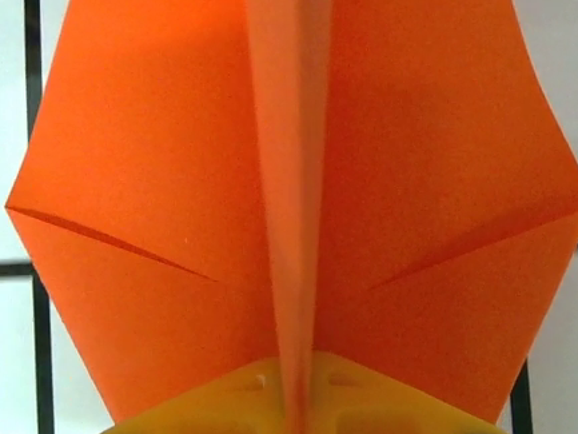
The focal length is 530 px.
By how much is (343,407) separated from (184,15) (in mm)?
74

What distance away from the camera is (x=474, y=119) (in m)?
0.099

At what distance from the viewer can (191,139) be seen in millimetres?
95

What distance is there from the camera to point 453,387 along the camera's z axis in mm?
98

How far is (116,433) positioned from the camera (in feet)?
0.222

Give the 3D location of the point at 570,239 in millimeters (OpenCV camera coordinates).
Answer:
(51, 4, 95)

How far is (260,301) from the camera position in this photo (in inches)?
3.65

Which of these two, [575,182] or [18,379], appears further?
[18,379]

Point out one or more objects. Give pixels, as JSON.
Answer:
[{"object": "orange-red paper plane", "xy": [299, 158]}]

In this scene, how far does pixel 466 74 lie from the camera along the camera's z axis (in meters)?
0.099

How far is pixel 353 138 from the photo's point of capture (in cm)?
9.9

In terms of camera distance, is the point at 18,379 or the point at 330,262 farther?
the point at 18,379

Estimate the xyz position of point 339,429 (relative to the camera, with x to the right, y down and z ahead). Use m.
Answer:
(0.007, 0.028, 0.070)

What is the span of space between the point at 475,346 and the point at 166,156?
0.066 m

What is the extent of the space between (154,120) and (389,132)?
0.143ft

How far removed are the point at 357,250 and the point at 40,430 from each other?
0.081 metres

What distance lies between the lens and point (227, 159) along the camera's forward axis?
95 millimetres
